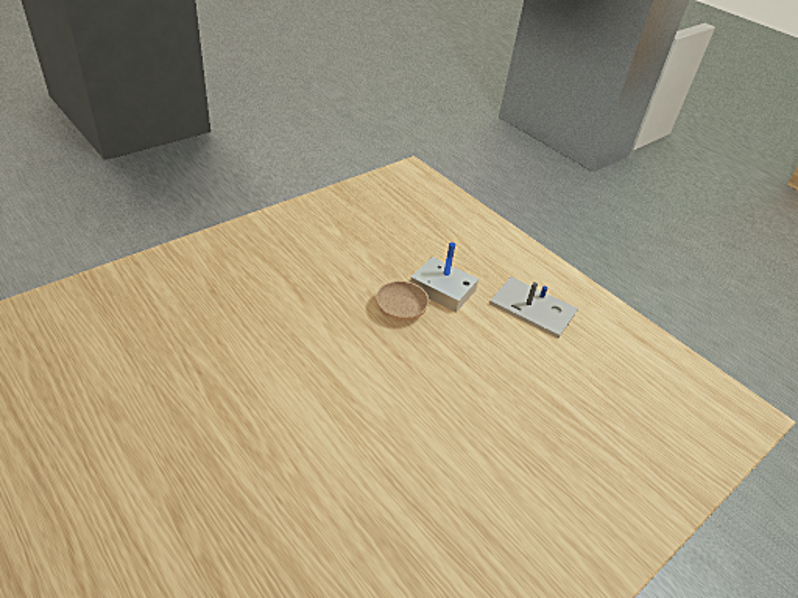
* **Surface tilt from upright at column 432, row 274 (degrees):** 89 degrees
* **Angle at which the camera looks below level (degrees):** 43 degrees
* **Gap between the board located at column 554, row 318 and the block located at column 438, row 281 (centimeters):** 4 centimetres
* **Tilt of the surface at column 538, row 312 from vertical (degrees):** 89 degrees
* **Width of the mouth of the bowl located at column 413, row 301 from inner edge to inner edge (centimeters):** 9 centimetres
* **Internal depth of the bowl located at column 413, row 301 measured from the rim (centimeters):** 2 centimetres
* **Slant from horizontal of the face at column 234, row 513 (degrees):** 0 degrees
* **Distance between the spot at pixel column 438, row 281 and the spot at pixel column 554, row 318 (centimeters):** 22 centimetres
